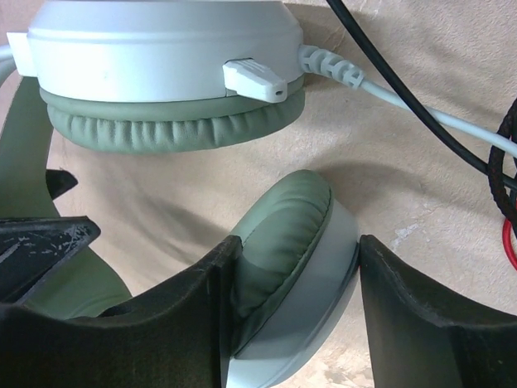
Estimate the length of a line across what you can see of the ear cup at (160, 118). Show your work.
Physical span ≈ 8.3 cm
Opposite edges: (52, 124), (301, 112)
Span in pixels = √((301 - 52)² + (124 - 112)²) = 249 px
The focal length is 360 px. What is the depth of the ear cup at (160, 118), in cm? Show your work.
Distance = focal length × physical span / span in pixels = 360 × 8.3 / 249 = 12.0 cm
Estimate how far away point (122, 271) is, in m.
0.336
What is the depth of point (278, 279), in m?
0.118
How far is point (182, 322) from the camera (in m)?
0.079
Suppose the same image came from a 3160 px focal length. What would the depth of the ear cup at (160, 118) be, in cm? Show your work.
Distance = focal length × physical span / span in pixels = 3160 × 8.3 / 249 = 105.3 cm
